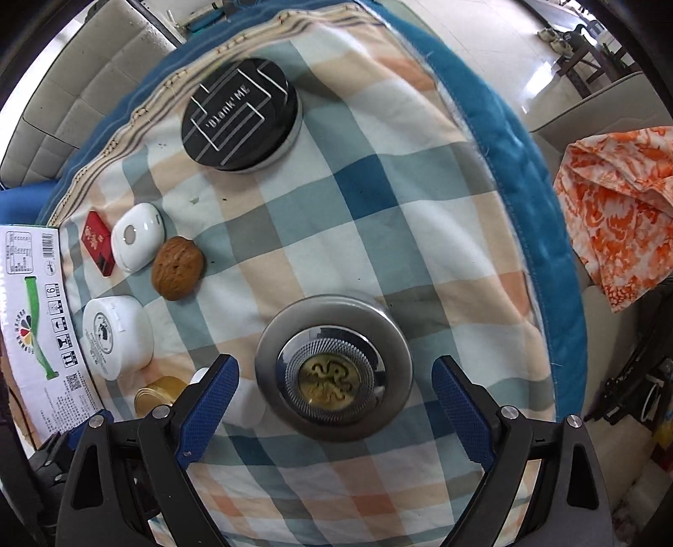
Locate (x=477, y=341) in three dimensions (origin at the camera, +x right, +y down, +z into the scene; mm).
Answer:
(81, 32, 128)

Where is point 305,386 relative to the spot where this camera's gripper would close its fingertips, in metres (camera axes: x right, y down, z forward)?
(-0.013, 0.005, -0.028)

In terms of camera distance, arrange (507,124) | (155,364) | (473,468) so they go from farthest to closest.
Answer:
(155,364) → (473,468) → (507,124)

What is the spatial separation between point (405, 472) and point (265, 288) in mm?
160

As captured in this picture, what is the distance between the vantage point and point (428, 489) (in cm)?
14.1

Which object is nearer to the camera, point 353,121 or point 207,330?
point 353,121

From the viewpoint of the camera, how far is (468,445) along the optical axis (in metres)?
0.073

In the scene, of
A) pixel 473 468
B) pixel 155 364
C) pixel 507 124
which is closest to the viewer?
pixel 507 124

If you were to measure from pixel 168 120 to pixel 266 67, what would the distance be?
100 millimetres

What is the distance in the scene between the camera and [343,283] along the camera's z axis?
142 millimetres

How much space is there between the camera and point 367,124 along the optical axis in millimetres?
121

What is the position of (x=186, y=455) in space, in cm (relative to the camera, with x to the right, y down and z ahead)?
(-4.8, 5.5, 6.0)

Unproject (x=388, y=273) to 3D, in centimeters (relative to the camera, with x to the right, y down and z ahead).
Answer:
(2.9, -0.7, 13.6)

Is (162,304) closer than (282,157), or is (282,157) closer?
(282,157)

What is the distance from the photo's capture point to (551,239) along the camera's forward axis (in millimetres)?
118

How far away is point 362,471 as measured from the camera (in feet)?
0.490

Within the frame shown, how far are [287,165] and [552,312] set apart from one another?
7.40 inches

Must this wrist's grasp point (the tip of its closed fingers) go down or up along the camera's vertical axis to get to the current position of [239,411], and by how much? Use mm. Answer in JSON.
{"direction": "down", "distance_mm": 39}

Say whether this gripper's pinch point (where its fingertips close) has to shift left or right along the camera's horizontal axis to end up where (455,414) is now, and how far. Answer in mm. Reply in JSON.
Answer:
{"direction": "right", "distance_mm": 48}

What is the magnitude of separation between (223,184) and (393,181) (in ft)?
0.343

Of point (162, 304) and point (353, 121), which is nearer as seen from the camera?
point (353, 121)

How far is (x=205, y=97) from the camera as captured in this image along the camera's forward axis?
11.3 centimetres

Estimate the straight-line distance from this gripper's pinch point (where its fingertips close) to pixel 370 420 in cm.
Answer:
3.9

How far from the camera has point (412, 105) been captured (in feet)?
0.363

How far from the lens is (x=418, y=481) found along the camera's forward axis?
142 millimetres

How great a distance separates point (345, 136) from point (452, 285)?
100mm

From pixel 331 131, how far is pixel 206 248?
0.346ft
